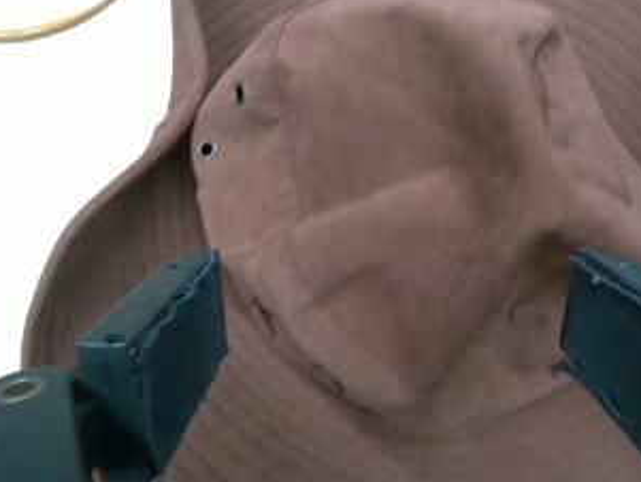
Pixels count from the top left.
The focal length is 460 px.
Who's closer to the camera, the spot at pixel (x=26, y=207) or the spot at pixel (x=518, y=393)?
spot at pixel (x=518, y=393)
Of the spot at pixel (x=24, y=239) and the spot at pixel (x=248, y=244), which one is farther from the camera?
spot at pixel (x=24, y=239)
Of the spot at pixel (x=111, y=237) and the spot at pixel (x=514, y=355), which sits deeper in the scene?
spot at pixel (x=111, y=237)
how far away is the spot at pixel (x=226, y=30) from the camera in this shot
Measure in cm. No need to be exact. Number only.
23
